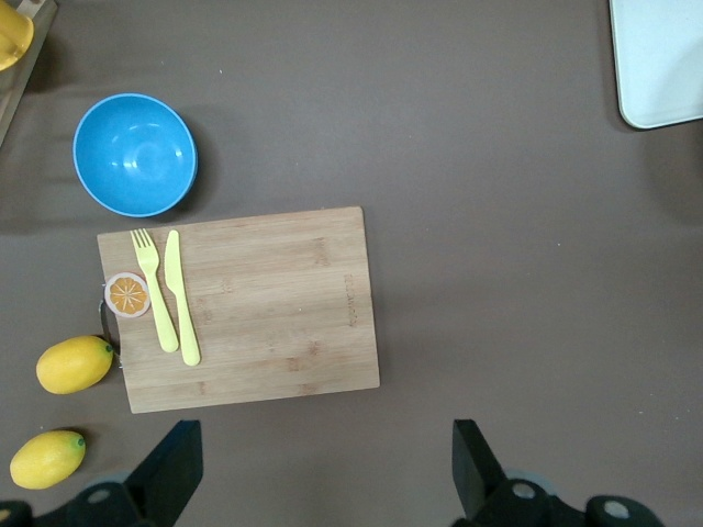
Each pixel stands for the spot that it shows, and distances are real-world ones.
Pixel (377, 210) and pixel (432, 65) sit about 19 centimetres from each other.
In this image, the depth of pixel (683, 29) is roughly 52 centimetres.
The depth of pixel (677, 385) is 59 centimetres.
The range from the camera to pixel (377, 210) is 54 centimetres.
